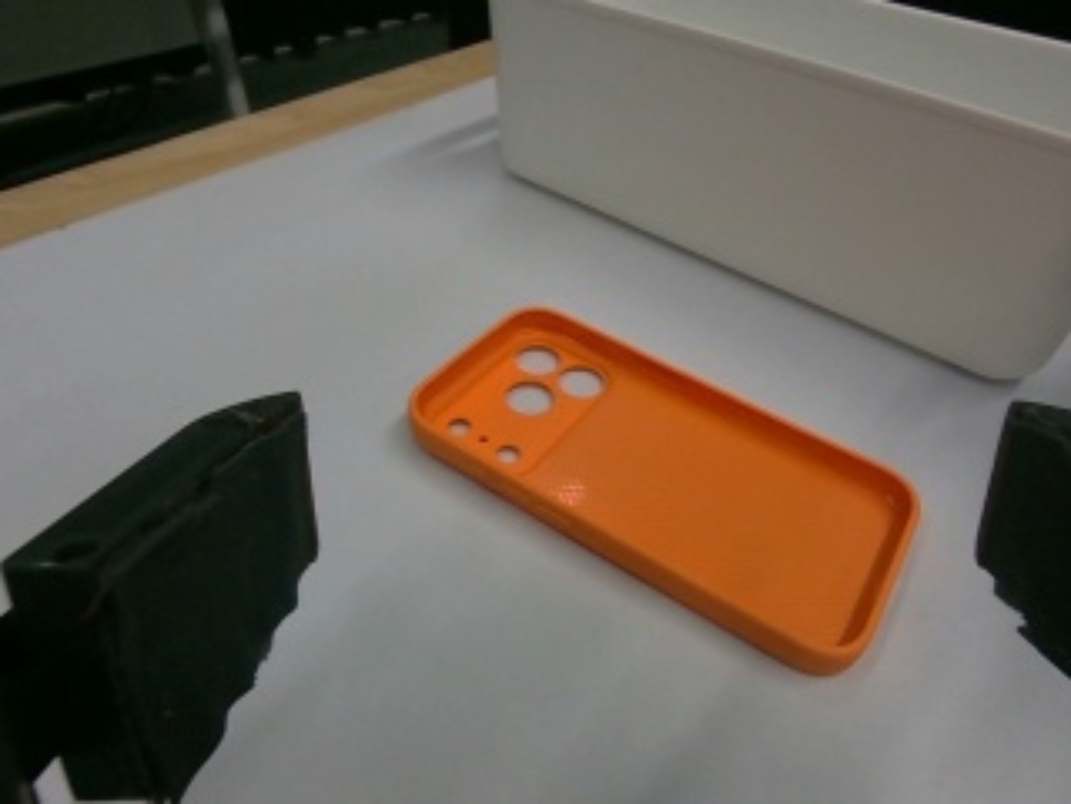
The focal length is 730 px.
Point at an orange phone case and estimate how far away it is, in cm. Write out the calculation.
Position in the image: (758, 520)
Endpoints: (442, 368), (888, 592)
Span in the image = sqrt((888 - 442)^2 + (592 - 368)^2) = 499 px
Real span ≈ 15.4 cm
Distance from the camera = focal length * real span / span in the image = 730 * 15.4 / 499 = 22.5 cm
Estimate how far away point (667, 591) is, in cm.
20.1
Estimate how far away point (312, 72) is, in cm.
207.0
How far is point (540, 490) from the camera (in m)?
0.211
